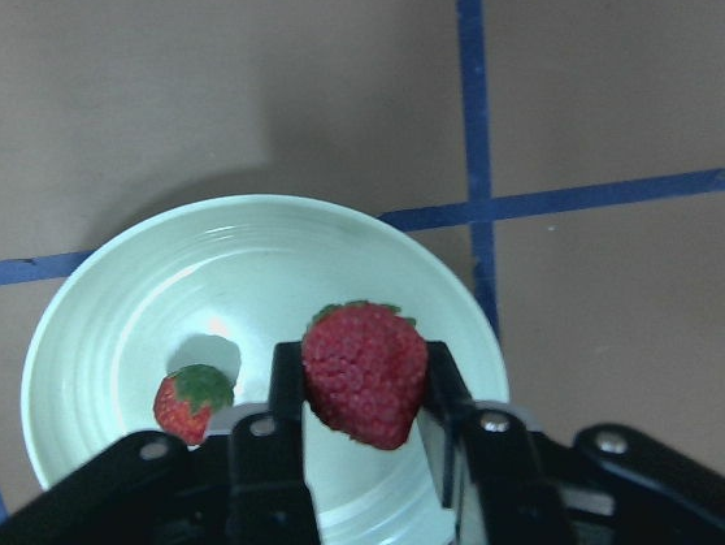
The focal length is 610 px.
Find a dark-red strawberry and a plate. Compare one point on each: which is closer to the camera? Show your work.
Dark-red strawberry: at (365, 353), depth ~ 14.3 cm
Plate: at (218, 279), depth ~ 24.8 cm
Compare the depths: 14.3 < 24.8
Closer: dark-red strawberry
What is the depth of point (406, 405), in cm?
13.7
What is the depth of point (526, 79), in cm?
23.6
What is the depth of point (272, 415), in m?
0.117
